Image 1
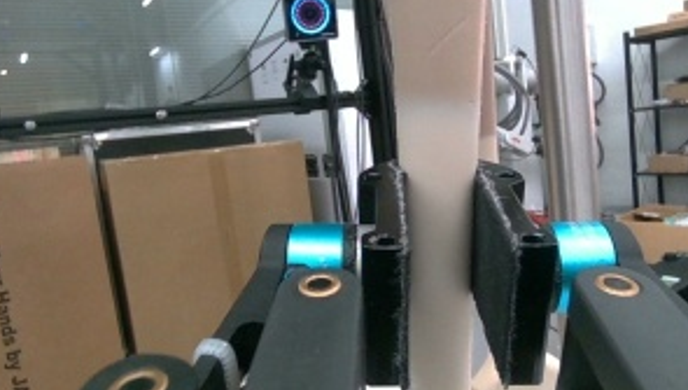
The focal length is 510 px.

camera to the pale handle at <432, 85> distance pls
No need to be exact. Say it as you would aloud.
Nine centimetres
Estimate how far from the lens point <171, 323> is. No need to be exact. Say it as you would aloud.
One hundred ninety-four centimetres
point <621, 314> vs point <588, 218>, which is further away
Point <588, 218>
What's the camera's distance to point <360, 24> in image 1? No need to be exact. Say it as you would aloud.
One hundred forty-three centimetres
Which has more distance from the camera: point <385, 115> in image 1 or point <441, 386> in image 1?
Point <385, 115> in image 1
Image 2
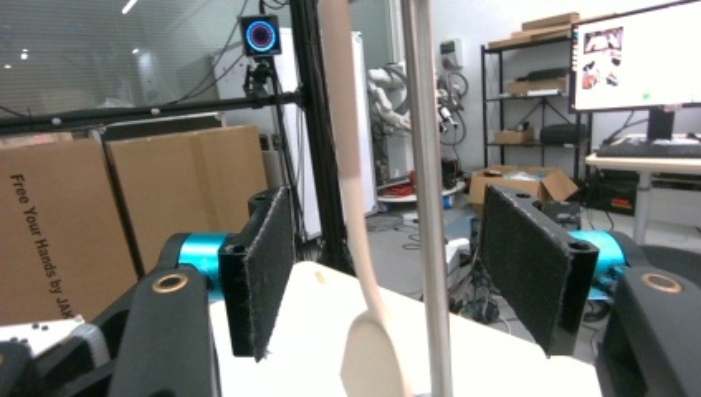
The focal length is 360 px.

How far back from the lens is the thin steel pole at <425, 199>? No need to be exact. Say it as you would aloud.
Twenty-five centimetres
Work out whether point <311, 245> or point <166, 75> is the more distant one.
Point <166, 75>
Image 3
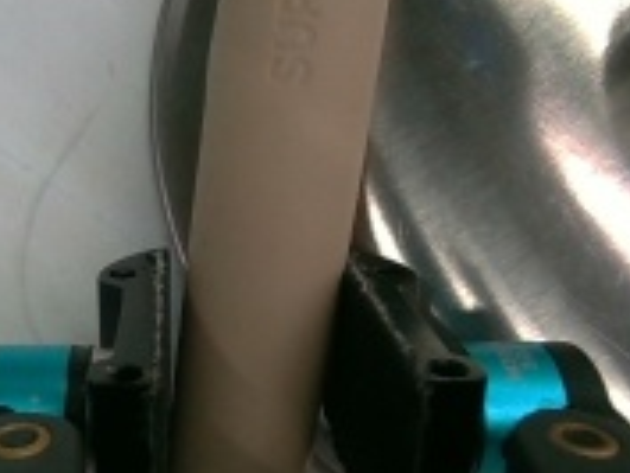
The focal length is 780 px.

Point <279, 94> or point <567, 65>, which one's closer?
Point <279, 94>
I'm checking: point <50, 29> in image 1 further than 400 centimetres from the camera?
No
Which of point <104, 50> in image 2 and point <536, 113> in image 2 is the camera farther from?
Point <536, 113> in image 2
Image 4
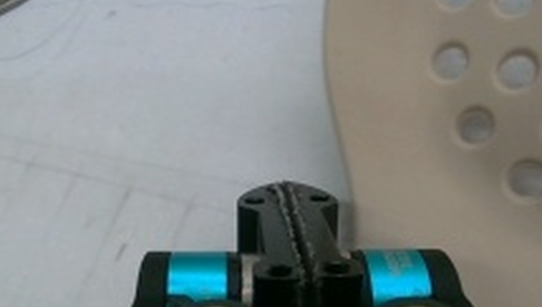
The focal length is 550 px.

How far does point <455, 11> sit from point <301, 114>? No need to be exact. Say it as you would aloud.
Five centimetres
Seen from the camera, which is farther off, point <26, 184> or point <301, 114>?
Point <26, 184>
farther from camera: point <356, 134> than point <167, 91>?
No
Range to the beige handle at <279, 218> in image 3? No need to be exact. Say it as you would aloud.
Eight centimetres
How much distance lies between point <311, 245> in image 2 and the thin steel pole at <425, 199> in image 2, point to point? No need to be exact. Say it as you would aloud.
Two hundred centimetres
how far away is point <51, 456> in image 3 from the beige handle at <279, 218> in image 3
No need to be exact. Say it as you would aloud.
Four centimetres
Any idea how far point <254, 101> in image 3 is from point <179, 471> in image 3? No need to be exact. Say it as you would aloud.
Four centimetres
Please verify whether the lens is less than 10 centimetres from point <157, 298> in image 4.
Yes
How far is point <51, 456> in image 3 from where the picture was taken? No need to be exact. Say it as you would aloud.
Six centimetres
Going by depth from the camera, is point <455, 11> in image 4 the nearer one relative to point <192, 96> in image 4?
Yes
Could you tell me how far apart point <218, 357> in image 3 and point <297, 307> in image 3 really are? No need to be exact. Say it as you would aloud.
One centimetre
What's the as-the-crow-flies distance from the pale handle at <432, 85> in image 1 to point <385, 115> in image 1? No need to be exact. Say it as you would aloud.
One hundred thirty-eight centimetres
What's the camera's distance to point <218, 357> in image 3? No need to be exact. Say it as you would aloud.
Eight centimetres
